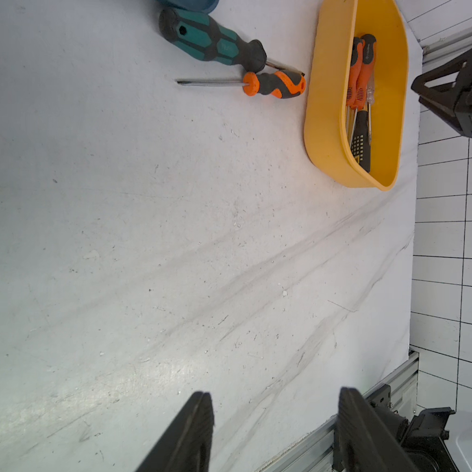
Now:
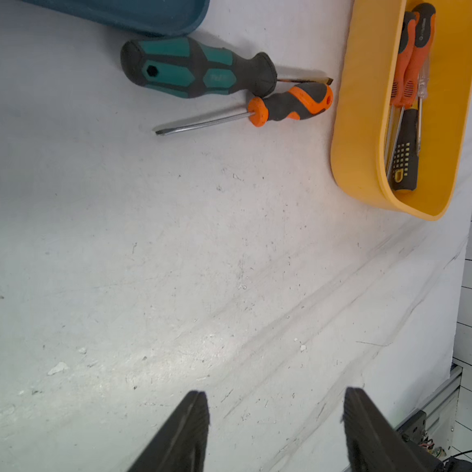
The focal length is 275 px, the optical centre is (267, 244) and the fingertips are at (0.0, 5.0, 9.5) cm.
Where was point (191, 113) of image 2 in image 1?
[202, 75]
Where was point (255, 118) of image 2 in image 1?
[249, 88]
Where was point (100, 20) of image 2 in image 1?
out of view
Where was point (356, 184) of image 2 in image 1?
[324, 153]
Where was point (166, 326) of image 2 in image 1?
[177, 241]
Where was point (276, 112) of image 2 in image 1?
[264, 86]
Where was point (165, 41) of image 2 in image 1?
[192, 12]
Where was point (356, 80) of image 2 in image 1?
[321, 75]
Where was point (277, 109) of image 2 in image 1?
[265, 83]
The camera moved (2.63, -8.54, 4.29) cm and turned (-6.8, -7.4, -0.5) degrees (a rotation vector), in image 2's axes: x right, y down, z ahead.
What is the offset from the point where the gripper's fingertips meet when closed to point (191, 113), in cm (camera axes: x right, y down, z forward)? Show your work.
In image 1: (202, 75)
Lens distortion: small, but non-square pixels can throw off triangulation
Estimated depth ≈ 18.7 cm
Right of the camera ≈ -5.2 cm
Down from the camera ≈ -8.4 cm
Offset = (right, down, depth) - fingertips = (-5.2, -8.4, 18.7) - (0.0, 5.0, 9.5) = (-5.2, -13.4, 9.2) cm
Would the fingertips close on that exact spot? no
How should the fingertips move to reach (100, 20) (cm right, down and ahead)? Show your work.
In image 1: out of view, so can't triangulate
Estimated depth ≈ 14.4 cm
Right of the camera ≈ -8.8 cm
Down from the camera ≈ -11.1 cm
Offset = (right, down, depth) - fingertips = (-8.8, -11.1, 14.4) - (0.0, 5.0, 9.5) = (-8.8, -16.1, 4.9) cm
Would the fingertips close on that exact spot? no
